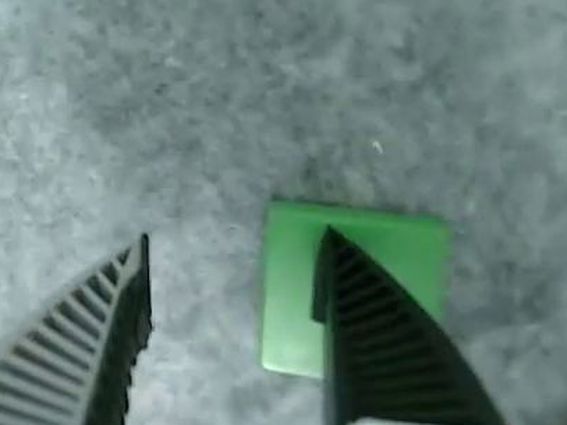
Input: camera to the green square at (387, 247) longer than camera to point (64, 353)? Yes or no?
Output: Yes.
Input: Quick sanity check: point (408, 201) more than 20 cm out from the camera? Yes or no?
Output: No.
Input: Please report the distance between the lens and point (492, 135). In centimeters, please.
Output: 11.7 cm.
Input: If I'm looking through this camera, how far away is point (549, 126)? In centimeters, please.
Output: 11.7 cm.
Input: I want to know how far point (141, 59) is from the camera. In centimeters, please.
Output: 11.8 cm.
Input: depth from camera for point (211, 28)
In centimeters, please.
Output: 11.7 cm.
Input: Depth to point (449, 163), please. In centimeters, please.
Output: 11.9 cm.
